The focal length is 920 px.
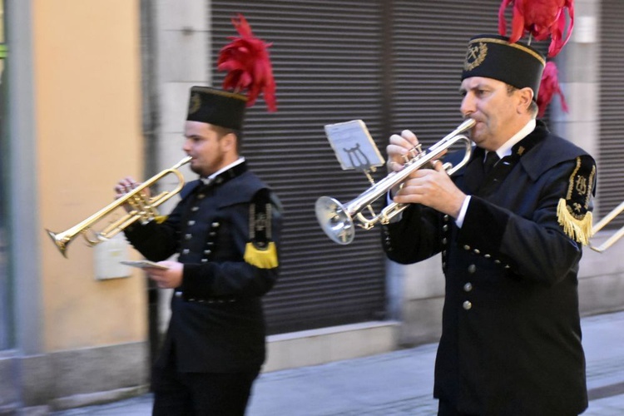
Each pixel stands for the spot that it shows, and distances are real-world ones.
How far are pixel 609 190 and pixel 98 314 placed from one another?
561cm

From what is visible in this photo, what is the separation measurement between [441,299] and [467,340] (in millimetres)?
4724

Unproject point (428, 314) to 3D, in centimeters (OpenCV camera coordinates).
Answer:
(97, 89, 770)

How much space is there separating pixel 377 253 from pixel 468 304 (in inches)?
177

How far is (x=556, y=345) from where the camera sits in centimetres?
302

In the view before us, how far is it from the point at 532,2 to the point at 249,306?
64.9 inches

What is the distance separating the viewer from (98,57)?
229 inches

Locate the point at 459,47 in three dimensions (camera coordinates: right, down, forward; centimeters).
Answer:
(128, -140, 799)

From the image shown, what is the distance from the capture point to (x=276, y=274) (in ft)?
12.5

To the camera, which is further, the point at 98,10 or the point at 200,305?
the point at 98,10

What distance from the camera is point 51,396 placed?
18.9ft

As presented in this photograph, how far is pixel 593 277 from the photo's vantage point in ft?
29.4

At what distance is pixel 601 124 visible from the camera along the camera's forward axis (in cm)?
916

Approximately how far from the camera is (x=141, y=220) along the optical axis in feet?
13.3

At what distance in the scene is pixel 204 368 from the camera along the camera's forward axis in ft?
12.0

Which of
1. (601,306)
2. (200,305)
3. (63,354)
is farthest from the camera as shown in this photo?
(601,306)

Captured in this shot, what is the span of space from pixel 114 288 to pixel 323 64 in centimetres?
240

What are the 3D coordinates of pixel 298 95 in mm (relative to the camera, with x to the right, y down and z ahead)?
(-104, -854, 6980)

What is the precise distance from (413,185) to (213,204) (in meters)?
1.28

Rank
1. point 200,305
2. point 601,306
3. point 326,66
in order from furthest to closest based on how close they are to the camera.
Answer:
point 601,306, point 326,66, point 200,305

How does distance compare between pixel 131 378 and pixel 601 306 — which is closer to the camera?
pixel 131 378

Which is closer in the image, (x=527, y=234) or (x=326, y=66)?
(x=527, y=234)

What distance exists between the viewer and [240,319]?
12.4ft
